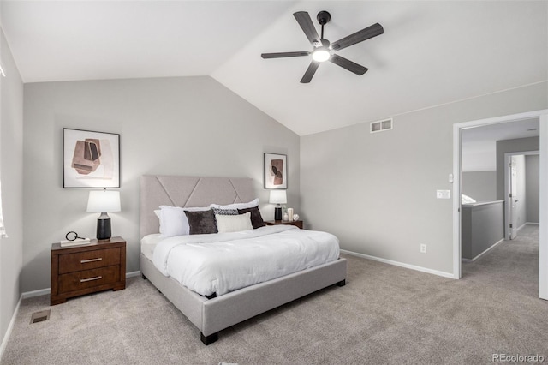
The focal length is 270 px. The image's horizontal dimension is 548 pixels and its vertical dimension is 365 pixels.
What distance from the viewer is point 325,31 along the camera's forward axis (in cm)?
305

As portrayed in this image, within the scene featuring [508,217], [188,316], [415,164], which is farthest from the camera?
[508,217]

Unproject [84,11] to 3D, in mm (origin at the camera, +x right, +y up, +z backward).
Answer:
(-1510, 1360, -2137)

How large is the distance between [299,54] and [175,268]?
2.39 meters

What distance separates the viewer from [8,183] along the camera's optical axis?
2.38 meters

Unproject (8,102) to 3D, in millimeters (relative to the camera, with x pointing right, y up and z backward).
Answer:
(-2318, 698, -2340)

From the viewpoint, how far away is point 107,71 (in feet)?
11.2

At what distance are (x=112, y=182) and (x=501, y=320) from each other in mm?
4694

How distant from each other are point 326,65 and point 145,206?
322cm

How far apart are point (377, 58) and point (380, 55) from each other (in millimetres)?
68

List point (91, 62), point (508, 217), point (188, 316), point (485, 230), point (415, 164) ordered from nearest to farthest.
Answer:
point (188, 316) → point (91, 62) → point (415, 164) → point (485, 230) → point (508, 217)

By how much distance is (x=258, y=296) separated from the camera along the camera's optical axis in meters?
2.47

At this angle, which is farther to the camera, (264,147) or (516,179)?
(516,179)

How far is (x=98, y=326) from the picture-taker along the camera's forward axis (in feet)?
7.93

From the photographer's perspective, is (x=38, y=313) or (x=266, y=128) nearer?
(x=38, y=313)

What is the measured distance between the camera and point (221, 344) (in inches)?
84.6

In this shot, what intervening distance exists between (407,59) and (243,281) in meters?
3.13

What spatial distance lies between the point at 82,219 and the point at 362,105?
4.40 metres

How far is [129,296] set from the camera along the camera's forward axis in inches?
121

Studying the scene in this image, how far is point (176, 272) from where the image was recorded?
2553 mm

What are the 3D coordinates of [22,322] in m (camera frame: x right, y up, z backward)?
(-2.33, -1.30, -2.49)

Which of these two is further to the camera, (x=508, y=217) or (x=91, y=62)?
(x=508, y=217)

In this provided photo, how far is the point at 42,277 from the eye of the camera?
3.22 metres
